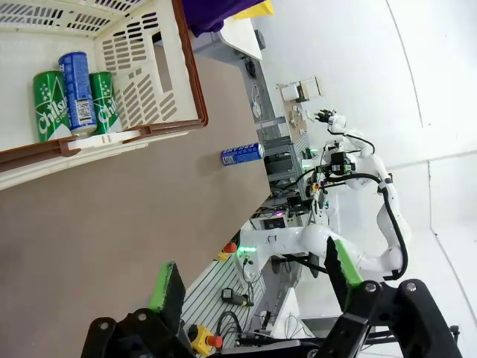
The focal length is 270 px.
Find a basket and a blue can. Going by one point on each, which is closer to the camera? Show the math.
Basket: pixel (116, 31), depth ~ 40.5 cm
Blue can: pixel (250, 152), depth ~ 81.8 cm
Comparison: 40.5 < 81.8
Answer: basket
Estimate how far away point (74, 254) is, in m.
0.359
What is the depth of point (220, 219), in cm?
79.3
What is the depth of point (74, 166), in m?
0.383
